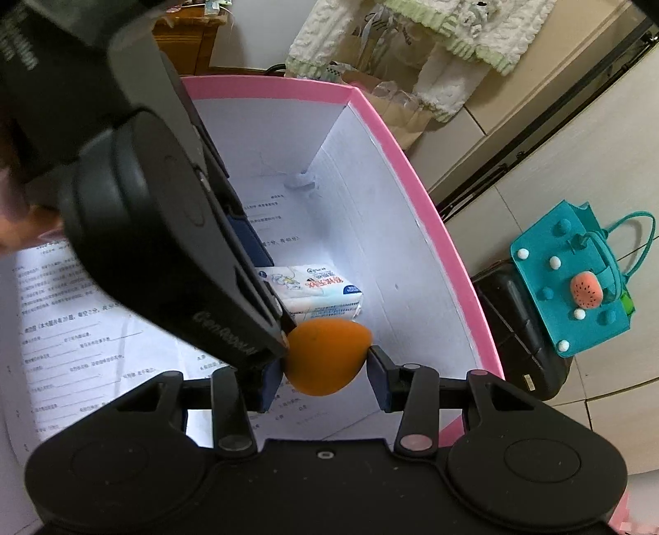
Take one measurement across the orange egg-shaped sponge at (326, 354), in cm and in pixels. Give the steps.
Real size: about 4.0 cm
Edge pixels: (319, 395), (333, 318)
Apparent size = sqrt((333 - 319)^2 + (395 - 318)^2) = 78 px
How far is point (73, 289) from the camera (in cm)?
15.2
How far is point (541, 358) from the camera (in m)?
0.54
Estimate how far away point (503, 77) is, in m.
0.66
